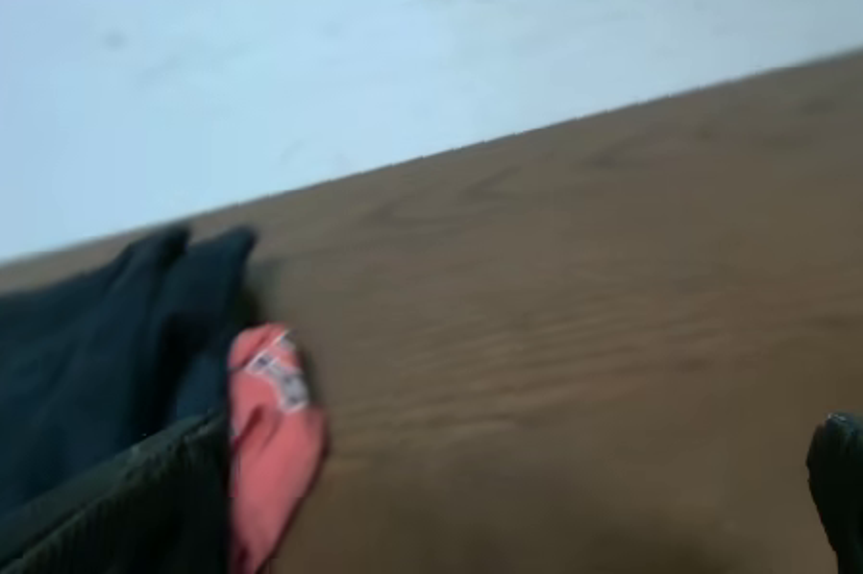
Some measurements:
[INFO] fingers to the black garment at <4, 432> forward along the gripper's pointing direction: 11.1 centimetres.
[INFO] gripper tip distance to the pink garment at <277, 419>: 23.7 centimetres.
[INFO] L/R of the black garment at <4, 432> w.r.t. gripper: Left.
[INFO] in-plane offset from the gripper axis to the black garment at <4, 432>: 20.3 centimetres left, then 10.7 centimetres down.
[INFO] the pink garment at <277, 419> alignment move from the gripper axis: 11.5 centimetres left, then 13.9 centimetres down.
